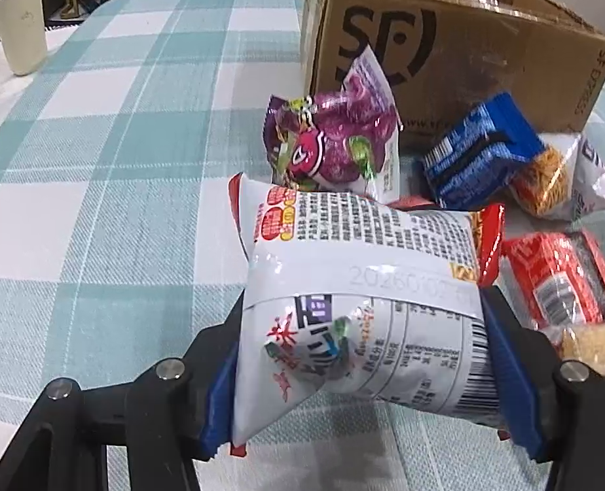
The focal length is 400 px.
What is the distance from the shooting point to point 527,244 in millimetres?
196

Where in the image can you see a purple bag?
[332, 143]

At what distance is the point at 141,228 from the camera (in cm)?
24.1

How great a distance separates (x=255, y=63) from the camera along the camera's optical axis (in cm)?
38.2

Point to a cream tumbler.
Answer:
[21, 25]

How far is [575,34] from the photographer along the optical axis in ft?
0.691

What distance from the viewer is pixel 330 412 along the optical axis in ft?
0.589

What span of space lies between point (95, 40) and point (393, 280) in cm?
49.8

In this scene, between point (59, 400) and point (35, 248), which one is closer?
point (59, 400)

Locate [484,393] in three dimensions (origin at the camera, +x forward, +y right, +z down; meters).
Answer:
(0.088, 0.043, 0.039)

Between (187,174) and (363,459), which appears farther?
(187,174)

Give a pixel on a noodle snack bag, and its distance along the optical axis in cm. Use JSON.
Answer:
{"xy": [568, 176], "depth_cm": 22.3}

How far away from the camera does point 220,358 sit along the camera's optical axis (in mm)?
85

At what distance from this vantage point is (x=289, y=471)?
0.160m

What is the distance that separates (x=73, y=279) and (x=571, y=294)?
0.275 m

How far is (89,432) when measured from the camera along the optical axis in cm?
7.0

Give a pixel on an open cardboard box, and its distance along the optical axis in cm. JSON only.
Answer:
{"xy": [450, 51], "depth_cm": 22.9}

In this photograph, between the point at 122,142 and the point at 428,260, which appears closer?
the point at 428,260

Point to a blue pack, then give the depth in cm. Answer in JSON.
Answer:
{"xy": [476, 156], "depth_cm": 20.5}

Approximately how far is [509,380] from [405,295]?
31 millimetres

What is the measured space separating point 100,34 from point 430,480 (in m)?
0.559

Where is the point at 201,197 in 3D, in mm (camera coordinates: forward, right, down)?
(261, -68, -30)

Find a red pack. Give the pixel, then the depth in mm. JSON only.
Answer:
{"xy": [568, 280], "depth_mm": 176}
